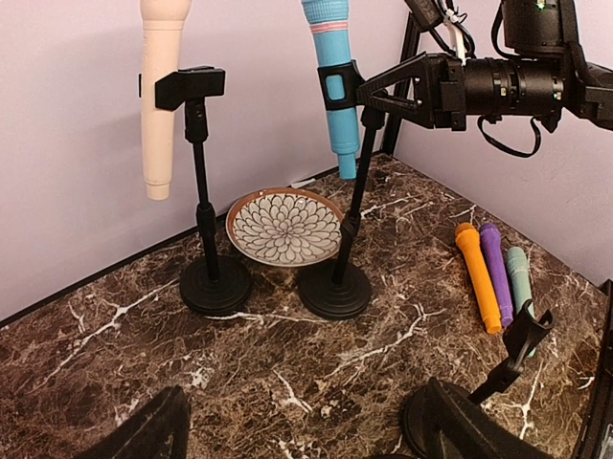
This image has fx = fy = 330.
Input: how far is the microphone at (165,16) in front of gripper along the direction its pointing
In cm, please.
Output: 19.9 centimetres
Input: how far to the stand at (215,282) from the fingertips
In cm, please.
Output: 39.3 centimetres
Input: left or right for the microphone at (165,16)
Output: left
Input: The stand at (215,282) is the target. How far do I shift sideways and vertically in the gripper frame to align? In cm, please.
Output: 12.5 centimetres left, 17.1 centimetres down
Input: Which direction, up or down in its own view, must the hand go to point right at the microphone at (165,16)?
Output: up
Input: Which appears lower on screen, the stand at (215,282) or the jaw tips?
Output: the jaw tips
